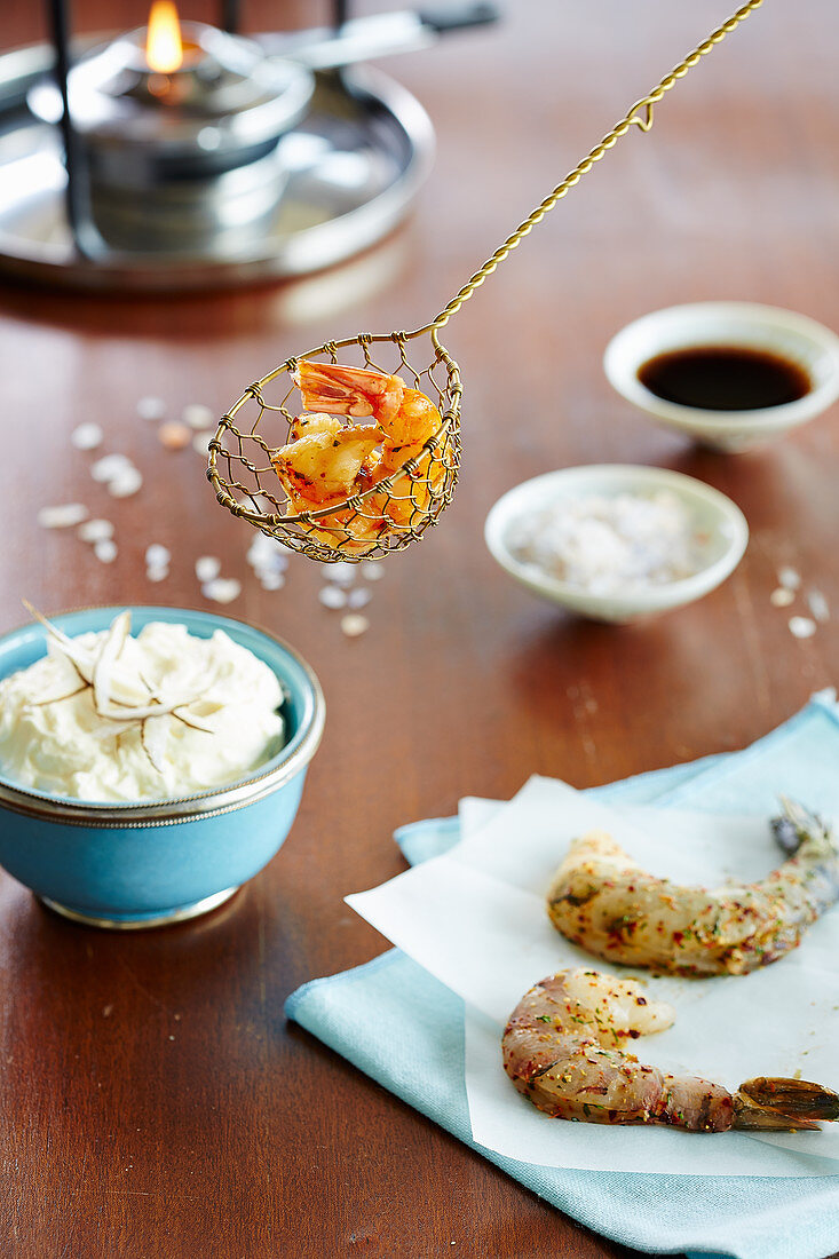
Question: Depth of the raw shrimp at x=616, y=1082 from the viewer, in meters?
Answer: 0.514 meters.

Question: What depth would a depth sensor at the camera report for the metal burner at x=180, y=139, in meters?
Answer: 0.860 meters.

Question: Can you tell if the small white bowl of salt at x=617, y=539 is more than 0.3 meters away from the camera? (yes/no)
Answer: Yes.

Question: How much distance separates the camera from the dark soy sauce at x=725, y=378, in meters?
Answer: 0.771 meters.

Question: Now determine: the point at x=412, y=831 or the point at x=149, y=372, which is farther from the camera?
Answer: The point at x=149, y=372.

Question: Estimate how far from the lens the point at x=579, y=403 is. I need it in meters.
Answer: 0.801 meters.

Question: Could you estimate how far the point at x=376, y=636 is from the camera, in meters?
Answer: 0.678 meters.

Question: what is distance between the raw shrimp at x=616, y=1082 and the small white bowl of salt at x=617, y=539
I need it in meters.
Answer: 0.222 meters.

